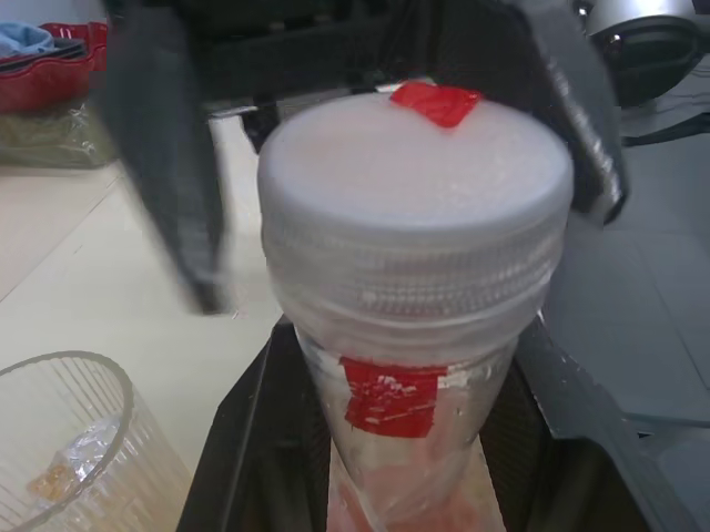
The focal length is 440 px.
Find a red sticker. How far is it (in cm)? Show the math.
Location: (393, 401)
Edge pixels: (351, 395), (435, 404)
Size in pixels = sqrt((435 - 351)^2 + (404 - 395)^2) = 84 px
Real size: about 1.1 cm
Depth = focal length * real size / size in pixels = 440 * 1.1 / 84 = 5.8 cm
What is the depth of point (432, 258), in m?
0.049
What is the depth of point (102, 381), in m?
0.160
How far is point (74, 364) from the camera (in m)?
0.162
